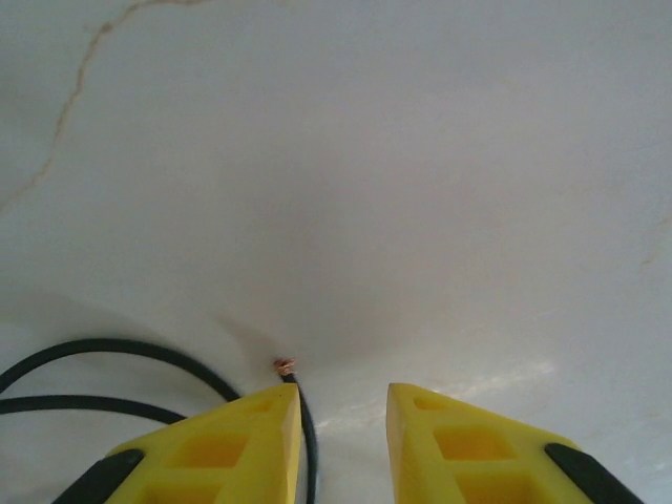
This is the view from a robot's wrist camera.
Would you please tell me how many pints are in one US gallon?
There are eight US pints in one US gallon.
From this vantage point, how far off is pixel x=554, y=298, in meters?
0.117
From the camera's point of view, is pixel x=194, y=229 more than 0.065 metres away? (yes/no)
Yes.
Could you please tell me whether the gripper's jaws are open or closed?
Open
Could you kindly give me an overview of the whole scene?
The view looks down on a whitish surface marked by a thin brownish line in the upper left and a shiny patch of light at the lower right. A black cable curves in from the lower left, and a frayed, copper-coloured end is visible near the gripper. Two yellow fingers with dark parts at their outer sides reach in from the bottom edge.
Now find how far the white table seen at x=420, y=158 is from pixel x=434, y=192. (in meters)
0.010
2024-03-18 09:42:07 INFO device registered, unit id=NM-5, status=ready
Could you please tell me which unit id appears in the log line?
NM-5
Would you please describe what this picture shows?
A yellow two-fingered gripper is held over a pale, stained surface with a black cable whose end shows bare copper-coloured strands.
What depth would a depth sensor at the camera report for the white table seen at x=420, y=158, in meters?
0.105
